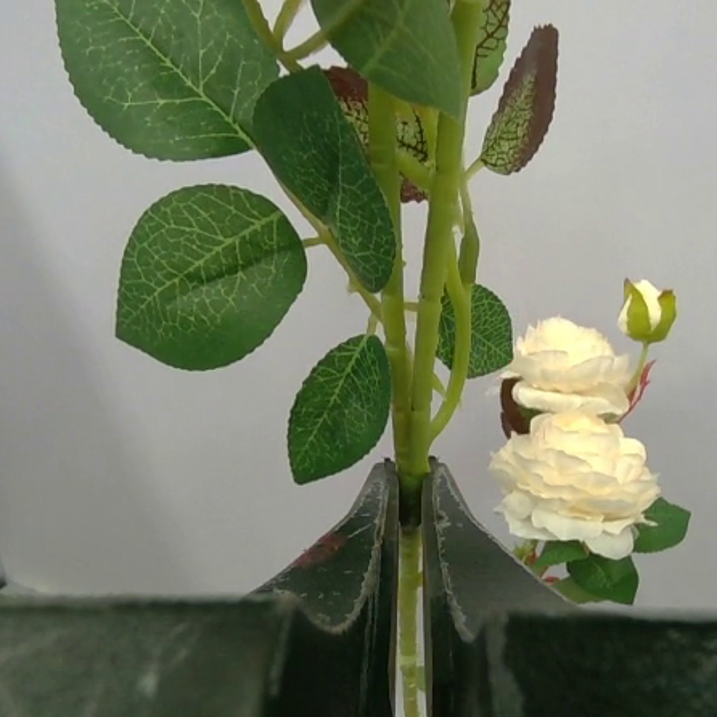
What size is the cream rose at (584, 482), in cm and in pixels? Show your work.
Actual size ≈ 7.3 cm
Endpoints: (492, 461), (655, 499)
Apparent size = √((655 - 492)² + (499 - 461)²) = 167 px
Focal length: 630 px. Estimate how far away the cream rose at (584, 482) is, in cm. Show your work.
Distance from the camera = focal length · actual size / apparent size = 630 · 7.3 / 167 = 27.5 cm
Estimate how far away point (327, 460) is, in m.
0.120
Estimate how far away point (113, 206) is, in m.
0.543
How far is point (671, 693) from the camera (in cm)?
3.1
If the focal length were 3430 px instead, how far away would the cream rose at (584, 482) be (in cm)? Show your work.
Distance from the camera = focal length · actual size / apparent size = 3430 · 7.3 / 167 = 149.9 cm
